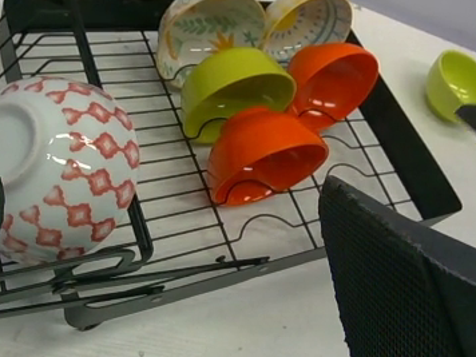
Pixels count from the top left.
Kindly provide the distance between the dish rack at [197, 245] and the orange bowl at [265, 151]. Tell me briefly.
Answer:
Looks like 106 mm.
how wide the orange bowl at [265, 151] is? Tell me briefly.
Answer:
Around 92 mm across.
